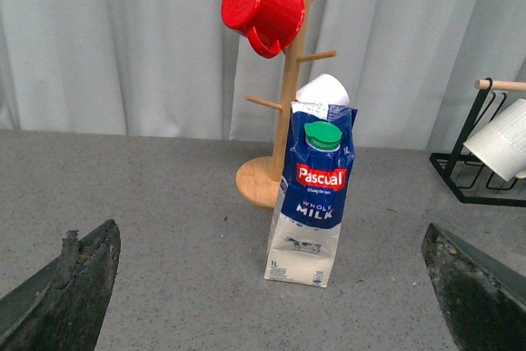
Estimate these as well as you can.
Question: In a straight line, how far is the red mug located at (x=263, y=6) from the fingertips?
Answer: 32.9 centimetres

